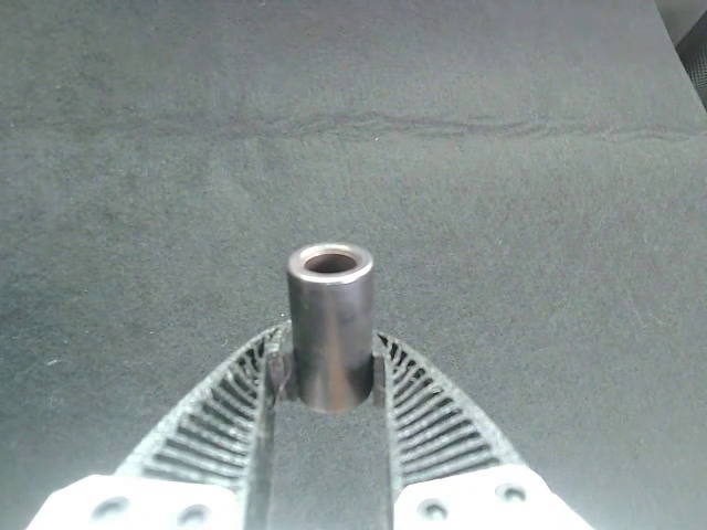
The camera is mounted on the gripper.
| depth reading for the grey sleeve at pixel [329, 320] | 11.2 centimeters |
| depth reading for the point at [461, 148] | 31.8 centimeters |
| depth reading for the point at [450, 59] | 34.1 centimeters |
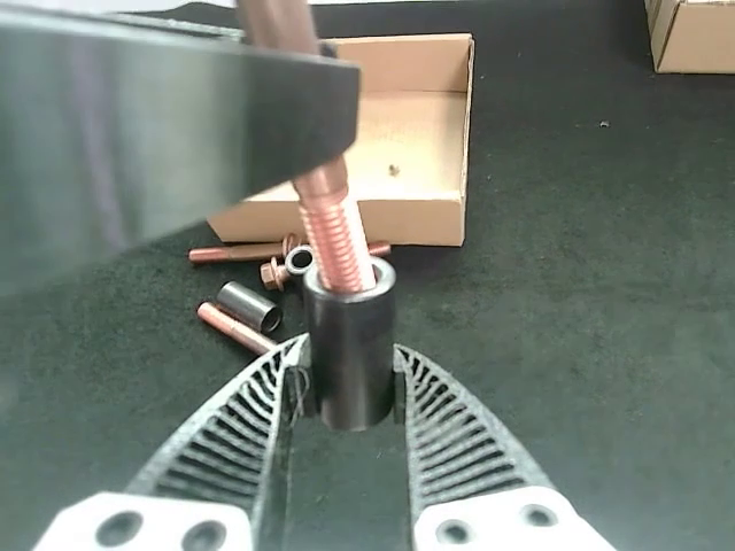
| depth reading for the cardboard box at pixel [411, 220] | 28.4 centimeters |
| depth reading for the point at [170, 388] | 27.5 centimeters |
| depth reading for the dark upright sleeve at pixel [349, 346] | 11.4 centimeters |
